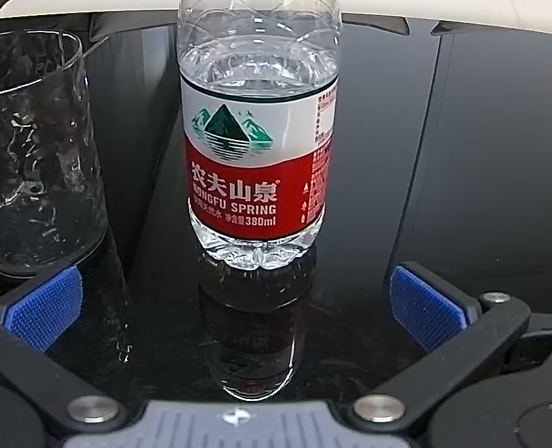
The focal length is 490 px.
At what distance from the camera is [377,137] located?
313 millimetres

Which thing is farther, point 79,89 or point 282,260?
point 282,260

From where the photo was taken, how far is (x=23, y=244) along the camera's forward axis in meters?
0.193

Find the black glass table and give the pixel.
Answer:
(503, 166)

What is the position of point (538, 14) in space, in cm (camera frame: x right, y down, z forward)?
(52.8, -39.2, 79.5)

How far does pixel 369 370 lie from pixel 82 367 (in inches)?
4.44

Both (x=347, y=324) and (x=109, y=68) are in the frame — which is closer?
(x=347, y=324)

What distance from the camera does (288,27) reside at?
0.498 ft

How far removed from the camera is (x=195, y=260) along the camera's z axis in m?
0.227

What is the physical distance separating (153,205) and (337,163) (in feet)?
0.367

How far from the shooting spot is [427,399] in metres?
0.066

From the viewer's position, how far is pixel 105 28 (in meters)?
0.483

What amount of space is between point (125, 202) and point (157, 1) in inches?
24.08

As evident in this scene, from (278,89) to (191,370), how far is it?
110 mm

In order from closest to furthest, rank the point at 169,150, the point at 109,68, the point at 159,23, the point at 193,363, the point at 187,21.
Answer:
1. the point at 187,21
2. the point at 193,363
3. the point at 169,150
4. the point at 109,68
5. the point at 159,23

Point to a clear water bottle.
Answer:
(259, 107)

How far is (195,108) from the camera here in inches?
6.90

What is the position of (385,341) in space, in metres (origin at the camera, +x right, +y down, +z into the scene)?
(0.045, 0.049, 0.193)

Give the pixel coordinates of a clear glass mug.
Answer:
(19, 153)

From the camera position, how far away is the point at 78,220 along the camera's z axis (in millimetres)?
207
